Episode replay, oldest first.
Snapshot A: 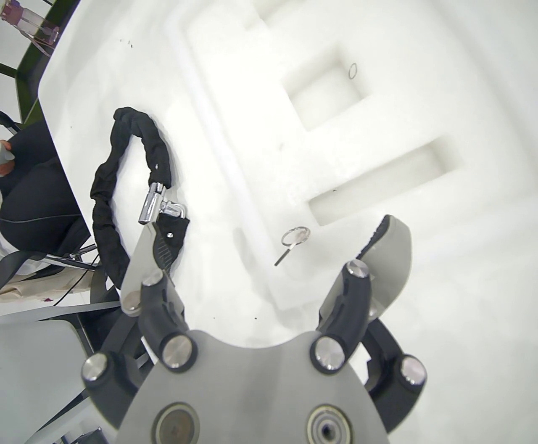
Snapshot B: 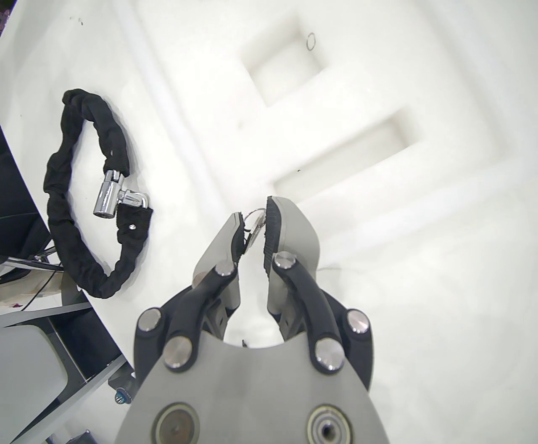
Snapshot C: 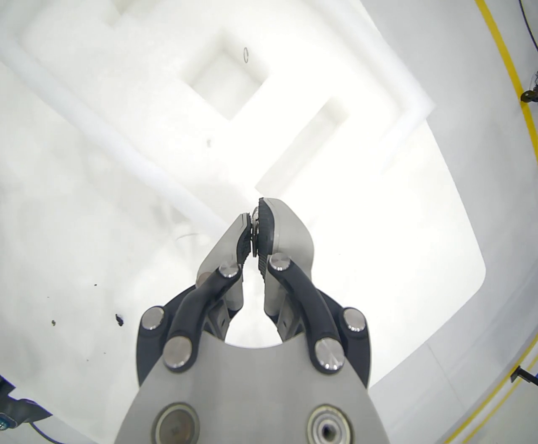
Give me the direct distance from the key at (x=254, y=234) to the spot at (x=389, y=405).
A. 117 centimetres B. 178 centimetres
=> B.
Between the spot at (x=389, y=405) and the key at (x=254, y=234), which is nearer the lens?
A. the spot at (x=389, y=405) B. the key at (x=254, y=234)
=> B.
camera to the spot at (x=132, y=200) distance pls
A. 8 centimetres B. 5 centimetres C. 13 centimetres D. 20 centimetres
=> D.
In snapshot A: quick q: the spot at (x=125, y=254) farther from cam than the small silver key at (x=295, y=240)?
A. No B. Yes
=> B.
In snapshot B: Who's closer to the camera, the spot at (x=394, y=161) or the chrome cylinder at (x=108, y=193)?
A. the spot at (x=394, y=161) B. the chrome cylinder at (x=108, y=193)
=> A.
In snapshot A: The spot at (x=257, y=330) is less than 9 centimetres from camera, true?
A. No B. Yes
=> A.
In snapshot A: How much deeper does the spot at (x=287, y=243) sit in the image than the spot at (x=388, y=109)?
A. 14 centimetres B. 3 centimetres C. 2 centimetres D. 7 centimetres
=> D.
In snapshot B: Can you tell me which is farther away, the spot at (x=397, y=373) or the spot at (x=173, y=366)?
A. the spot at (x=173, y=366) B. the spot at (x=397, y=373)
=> B.
